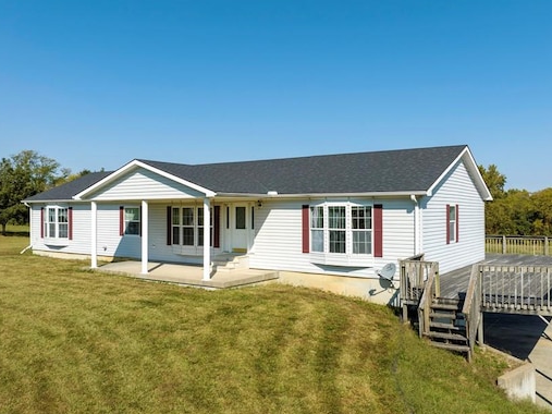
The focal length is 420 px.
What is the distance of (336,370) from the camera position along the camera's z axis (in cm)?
840

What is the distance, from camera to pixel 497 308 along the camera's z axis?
991 centimetres

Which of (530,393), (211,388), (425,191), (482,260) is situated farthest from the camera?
(482,260)

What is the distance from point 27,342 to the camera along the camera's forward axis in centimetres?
890

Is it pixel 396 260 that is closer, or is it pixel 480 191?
pixel 396 260

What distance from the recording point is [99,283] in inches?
569

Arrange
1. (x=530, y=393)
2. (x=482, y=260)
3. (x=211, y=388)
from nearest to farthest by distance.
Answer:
(x=211, y=388), (x=530, y=393), (x=482, y=260)

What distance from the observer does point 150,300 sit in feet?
40.1

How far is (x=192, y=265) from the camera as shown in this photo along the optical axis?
17710 mm

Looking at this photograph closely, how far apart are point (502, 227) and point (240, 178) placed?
1216 inches

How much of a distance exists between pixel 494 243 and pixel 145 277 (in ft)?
59.6

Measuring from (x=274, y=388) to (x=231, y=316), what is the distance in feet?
11.7

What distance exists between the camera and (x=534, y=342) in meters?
13.3

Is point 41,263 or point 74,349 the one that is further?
point 41,263

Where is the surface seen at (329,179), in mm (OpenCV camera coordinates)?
(1963, -1014, 15327)

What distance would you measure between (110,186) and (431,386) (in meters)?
13.5

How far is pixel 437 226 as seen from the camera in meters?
14.0

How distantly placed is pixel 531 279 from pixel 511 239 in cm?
980

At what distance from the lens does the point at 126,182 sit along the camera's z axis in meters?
16.0

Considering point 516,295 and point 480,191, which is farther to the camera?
point 480,191

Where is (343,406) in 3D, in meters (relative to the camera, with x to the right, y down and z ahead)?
(1.15, 3.41, 7.11)

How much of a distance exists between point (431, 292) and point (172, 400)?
23.0 ft

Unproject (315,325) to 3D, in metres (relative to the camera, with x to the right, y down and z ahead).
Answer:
(1.01, 3.02, 10.71)
